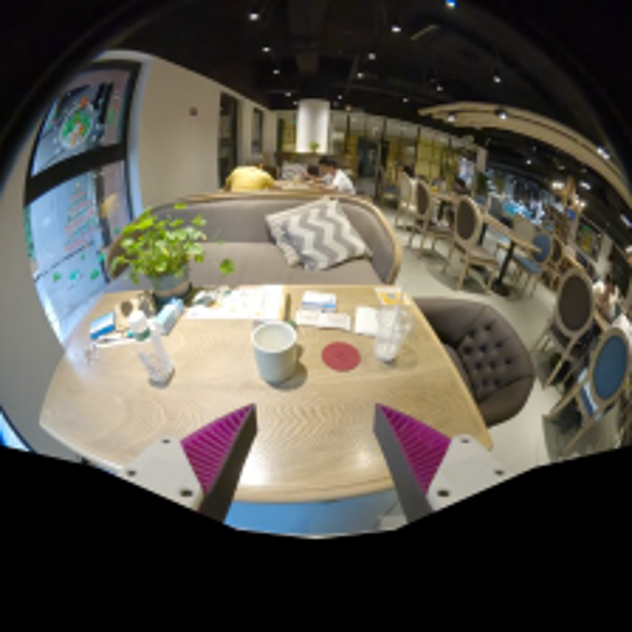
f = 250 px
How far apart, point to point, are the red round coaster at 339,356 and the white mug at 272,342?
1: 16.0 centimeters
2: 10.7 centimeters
1
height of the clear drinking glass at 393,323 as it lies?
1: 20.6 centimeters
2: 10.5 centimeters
2
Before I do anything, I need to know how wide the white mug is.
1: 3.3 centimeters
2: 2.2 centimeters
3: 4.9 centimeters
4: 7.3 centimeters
4
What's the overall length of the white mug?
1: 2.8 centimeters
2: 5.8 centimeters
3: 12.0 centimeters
3
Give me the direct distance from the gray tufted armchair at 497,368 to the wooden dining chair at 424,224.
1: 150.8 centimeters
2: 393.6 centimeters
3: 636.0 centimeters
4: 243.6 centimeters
4
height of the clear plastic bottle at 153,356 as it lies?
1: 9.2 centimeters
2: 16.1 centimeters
2
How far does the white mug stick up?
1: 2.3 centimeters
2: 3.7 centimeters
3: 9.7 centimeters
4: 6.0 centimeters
3
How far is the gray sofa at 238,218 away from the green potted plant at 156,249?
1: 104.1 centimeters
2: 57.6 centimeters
1
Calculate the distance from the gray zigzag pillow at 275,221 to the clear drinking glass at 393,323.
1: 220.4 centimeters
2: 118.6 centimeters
2
